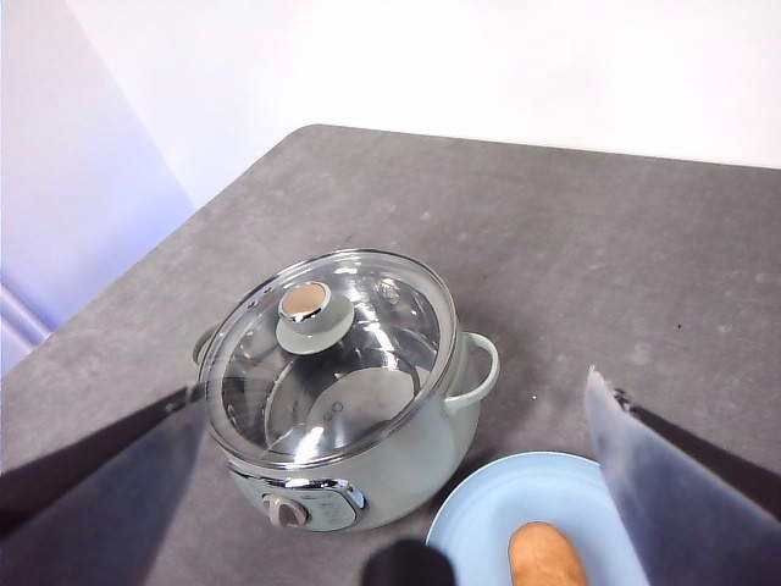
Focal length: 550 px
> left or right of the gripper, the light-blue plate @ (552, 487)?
Right
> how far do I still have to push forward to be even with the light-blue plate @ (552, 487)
About 27.0 cm
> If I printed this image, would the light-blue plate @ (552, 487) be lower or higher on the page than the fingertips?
Lower
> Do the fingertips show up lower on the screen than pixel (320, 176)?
Yes
